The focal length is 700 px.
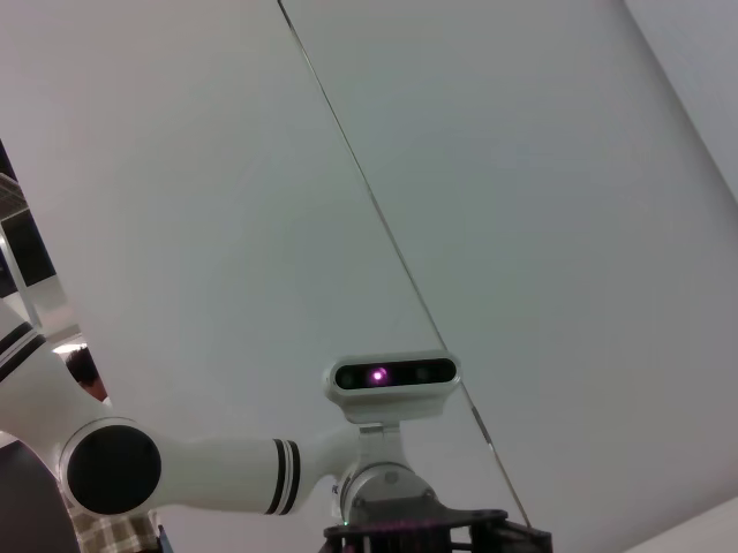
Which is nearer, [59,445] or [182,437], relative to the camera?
[59,445]

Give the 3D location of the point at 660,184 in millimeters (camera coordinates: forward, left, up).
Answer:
(870, -350, 116)

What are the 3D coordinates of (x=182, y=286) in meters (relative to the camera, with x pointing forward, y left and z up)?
(0.859, 0.238, -0.010)

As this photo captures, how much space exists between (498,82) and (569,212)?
0.618 feet

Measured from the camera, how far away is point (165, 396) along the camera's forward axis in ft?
2.765

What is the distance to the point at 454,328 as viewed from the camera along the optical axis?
84.9 cm

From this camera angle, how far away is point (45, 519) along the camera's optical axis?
9.372ft

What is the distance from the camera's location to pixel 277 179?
0.874 meters

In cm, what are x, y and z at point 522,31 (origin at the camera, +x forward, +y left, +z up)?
(89.8, -18.6, 31.5)

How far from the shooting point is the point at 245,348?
33.44 inches

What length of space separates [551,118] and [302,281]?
374mm

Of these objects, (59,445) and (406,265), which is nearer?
(59,445)

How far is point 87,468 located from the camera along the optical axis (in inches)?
18.07

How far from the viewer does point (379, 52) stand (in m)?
0.895

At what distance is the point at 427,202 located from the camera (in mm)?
870

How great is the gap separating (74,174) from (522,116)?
0.566m

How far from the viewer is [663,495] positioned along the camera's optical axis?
0.815 meters

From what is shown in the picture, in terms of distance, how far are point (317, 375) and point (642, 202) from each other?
45.3cm

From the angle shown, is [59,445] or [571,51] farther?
[571,51]

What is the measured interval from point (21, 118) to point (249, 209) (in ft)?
1.023

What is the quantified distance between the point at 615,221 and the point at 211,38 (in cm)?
55.8
